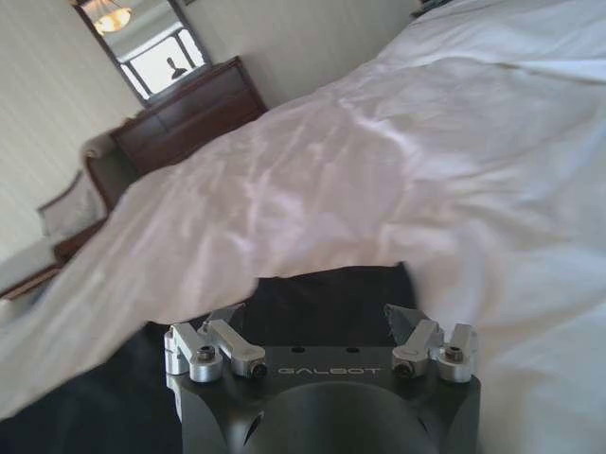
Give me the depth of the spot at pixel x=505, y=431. 0.21 m
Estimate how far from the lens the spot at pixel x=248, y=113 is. 2.82 m
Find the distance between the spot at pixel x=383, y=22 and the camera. 3.08 m
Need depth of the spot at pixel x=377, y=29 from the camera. 3.10 m
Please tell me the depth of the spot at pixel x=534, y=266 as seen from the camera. 0.28 m
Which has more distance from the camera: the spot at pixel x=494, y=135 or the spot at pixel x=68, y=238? the spot at pixel x=68, y=238
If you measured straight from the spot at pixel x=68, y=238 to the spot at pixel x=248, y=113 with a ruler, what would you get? 1.65 m
